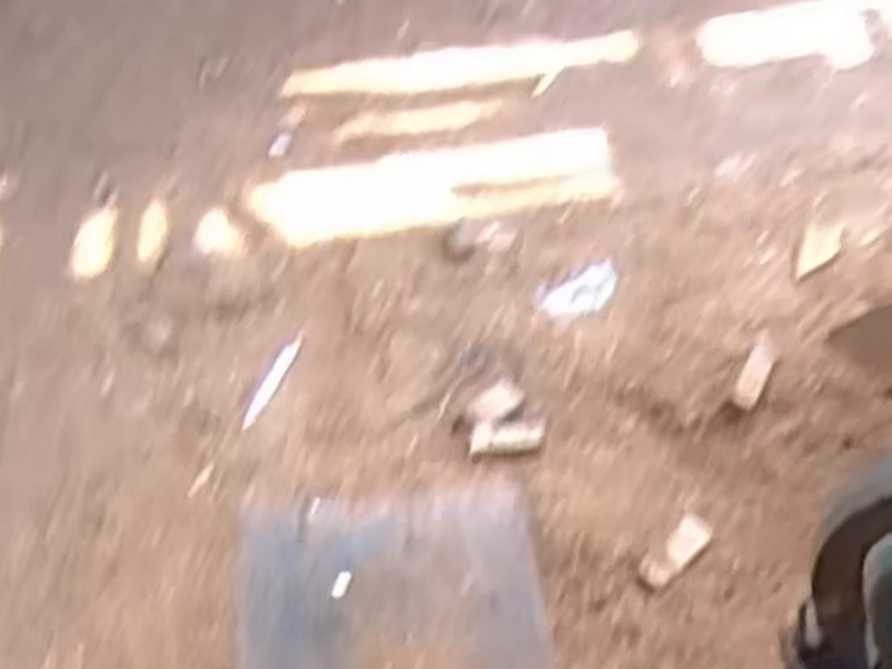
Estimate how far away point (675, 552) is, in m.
1.442
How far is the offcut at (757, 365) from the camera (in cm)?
169.0
